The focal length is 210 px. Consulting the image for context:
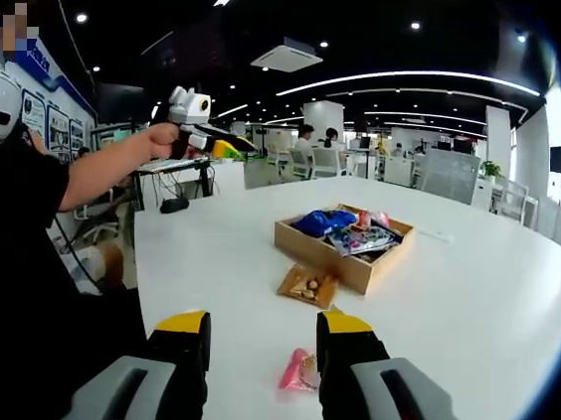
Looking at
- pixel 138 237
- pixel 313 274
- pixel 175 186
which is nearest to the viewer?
pixel 313 274

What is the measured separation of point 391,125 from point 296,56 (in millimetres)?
3650

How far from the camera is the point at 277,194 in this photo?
0.788 metres

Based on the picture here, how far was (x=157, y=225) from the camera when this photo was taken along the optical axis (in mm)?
479

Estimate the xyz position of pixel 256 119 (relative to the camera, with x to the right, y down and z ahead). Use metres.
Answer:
(-0.633, -2.489, 5.339)

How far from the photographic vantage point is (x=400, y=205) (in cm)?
65.7

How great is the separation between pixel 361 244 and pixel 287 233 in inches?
5.42

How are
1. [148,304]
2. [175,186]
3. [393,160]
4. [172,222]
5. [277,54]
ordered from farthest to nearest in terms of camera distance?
[393,160], [277,54], [175,186], [172,222], [148,304]

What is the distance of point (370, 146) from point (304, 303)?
3.600 meters

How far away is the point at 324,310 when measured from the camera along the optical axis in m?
0.227

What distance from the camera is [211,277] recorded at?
0.287 metres

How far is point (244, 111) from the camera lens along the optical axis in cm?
522.9

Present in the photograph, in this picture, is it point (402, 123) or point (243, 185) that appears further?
point (402, 123)

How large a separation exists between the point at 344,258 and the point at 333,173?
295.8 centimetres

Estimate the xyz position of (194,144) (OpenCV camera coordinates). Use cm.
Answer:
(-14.8, -11.7, 33.2)

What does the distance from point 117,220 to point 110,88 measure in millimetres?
1945

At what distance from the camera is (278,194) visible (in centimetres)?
78.8

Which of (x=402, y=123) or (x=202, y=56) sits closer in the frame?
(x=202, y=56)

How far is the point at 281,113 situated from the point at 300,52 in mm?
2808

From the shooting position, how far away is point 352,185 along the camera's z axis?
3.223 ft

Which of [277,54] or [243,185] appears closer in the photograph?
[243,185]

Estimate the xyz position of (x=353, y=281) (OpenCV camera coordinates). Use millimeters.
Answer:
(100, 96, 260)

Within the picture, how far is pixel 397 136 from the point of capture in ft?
15.967
